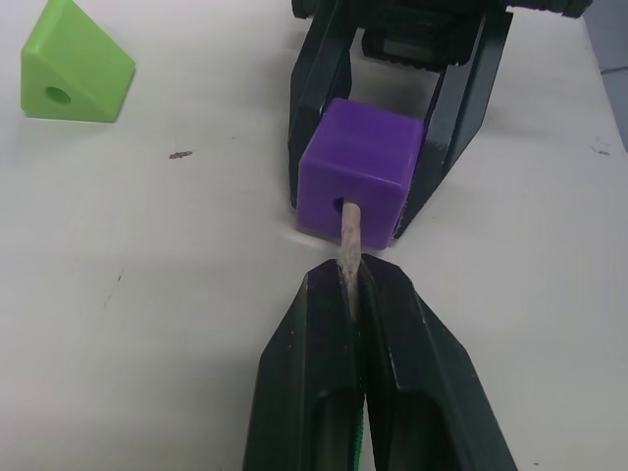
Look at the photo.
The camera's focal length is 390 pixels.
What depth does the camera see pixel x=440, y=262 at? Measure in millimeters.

around 112 mm

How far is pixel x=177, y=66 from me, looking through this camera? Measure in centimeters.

around 14.7 cm

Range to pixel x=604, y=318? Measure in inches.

around 4.2 in

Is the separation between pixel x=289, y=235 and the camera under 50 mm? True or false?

false

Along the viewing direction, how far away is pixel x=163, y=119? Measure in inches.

around 5.3 in

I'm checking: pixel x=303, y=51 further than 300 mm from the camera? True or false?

false

